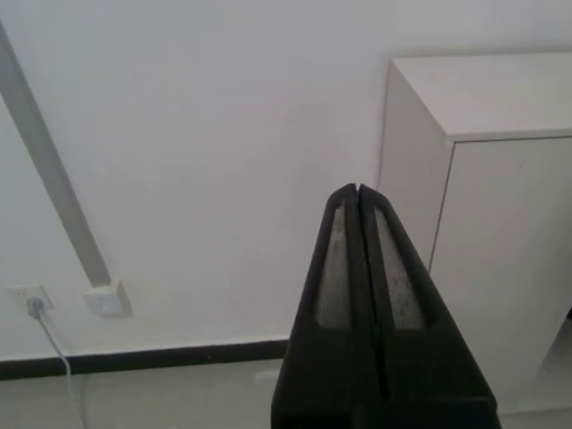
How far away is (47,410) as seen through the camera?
92.4 cm

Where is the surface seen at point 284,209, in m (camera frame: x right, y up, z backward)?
(-0.001, 0.008, -0.725)

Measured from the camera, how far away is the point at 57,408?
924mm

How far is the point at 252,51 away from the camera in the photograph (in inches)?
22.44

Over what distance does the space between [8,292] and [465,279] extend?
0.793m

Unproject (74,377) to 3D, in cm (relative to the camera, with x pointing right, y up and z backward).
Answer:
(-46.0, -35.7, -96.7)

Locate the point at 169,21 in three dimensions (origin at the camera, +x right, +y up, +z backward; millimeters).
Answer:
(-145, 243, -548)

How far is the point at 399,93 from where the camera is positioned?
0.532 meters

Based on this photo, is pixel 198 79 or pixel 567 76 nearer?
pixel 567 76

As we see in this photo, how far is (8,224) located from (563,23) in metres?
0.898

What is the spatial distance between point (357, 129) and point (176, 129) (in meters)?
0.266

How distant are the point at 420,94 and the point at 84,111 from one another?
1.493 feet

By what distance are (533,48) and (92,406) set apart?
1048mm

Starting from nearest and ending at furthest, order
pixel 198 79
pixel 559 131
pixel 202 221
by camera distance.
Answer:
pixel 559 131
pixel 198 79
pixel 202 221

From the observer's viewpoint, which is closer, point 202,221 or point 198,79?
point 198,79

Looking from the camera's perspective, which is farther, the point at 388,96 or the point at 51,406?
the point at 51,406

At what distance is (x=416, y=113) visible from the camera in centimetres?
46.7

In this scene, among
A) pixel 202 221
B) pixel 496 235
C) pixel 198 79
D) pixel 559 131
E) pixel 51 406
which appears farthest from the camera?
pixel 51 406

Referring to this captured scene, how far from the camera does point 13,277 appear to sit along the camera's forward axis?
0.797 meters

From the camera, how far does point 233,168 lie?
674mm

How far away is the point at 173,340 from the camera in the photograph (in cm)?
91.9

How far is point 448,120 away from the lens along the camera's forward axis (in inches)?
15.36

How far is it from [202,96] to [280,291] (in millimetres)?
411
